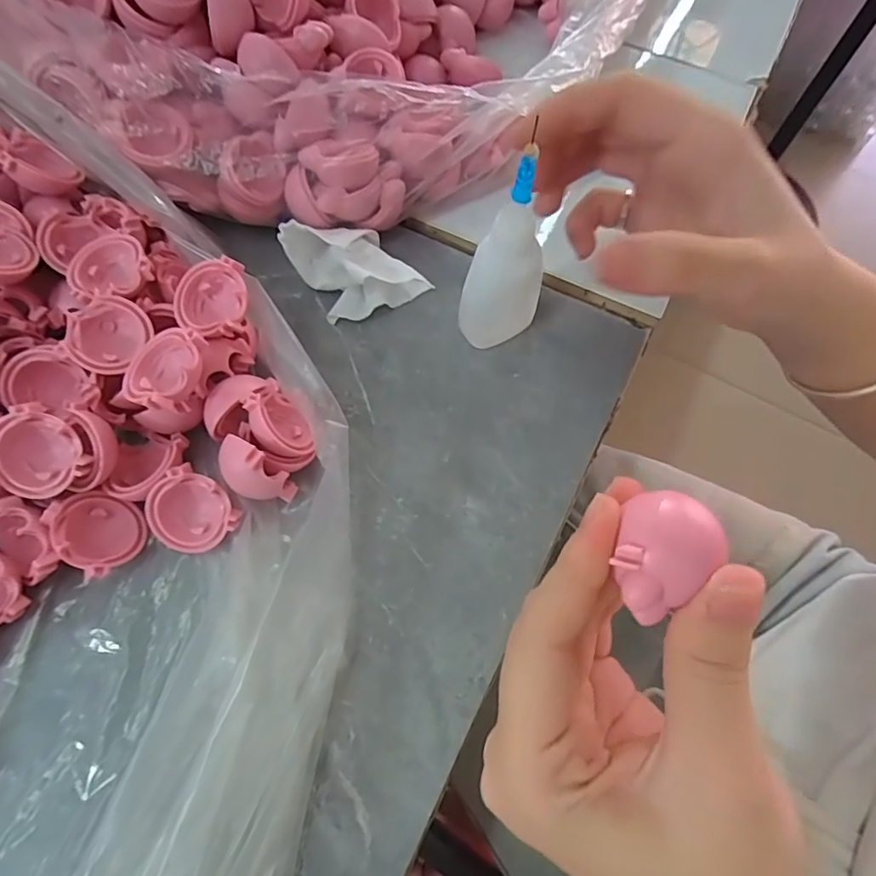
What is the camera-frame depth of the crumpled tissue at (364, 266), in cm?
24.4
